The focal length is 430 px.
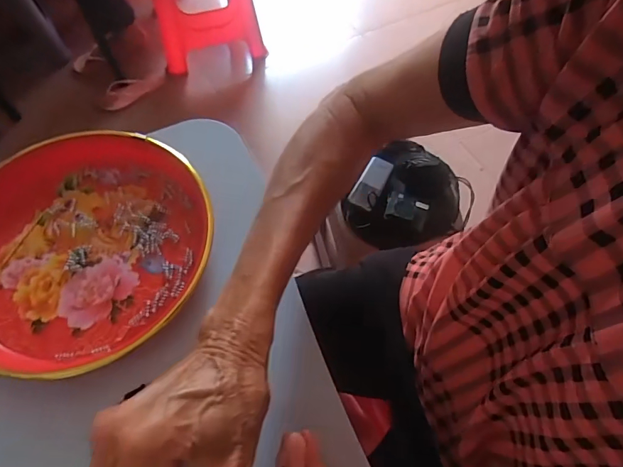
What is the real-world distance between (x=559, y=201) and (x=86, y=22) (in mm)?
1707

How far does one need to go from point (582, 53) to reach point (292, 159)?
187 mm

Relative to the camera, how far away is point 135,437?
18.7 centimetres

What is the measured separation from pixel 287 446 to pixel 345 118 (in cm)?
23.0

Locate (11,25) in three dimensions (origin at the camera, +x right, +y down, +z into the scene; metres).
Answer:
(-0.991, -0.689, 1.397)

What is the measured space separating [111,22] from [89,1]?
9.5cm

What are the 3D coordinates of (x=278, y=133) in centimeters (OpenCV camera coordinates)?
(-14.2, -42.9, 181.0)

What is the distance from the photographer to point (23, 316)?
13.84 inches

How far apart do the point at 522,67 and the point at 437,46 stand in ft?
0.18

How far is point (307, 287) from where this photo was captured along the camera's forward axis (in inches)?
20.88

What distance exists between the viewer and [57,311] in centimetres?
35.1

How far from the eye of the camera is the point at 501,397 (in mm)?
292

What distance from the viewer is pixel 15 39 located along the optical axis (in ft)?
4.64

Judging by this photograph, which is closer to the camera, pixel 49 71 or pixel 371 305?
pixel 371 305

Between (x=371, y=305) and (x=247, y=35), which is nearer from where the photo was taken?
(x=371, y=305)

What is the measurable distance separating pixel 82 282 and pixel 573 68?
1.256 ft

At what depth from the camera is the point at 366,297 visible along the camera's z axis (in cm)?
53.7

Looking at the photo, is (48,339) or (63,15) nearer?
(48,339)

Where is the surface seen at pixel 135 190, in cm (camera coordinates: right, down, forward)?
(-16.8, -4.2, 40.7)

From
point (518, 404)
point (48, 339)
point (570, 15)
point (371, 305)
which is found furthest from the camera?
point (371, 305)

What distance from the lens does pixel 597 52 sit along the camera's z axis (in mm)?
200

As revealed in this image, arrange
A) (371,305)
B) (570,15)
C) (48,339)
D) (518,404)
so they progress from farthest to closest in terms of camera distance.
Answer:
(371,305) > (48,339) > (518,404) > (570,15)

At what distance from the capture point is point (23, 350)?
338mm
